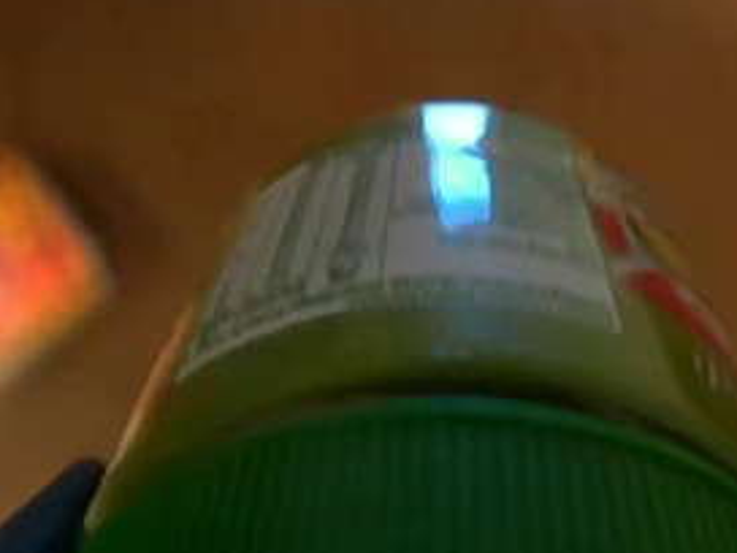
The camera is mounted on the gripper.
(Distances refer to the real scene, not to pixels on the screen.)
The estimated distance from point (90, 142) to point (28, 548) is 11.7 inches.
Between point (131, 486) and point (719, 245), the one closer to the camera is point (131, 486).
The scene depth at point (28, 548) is 2.8 inches.
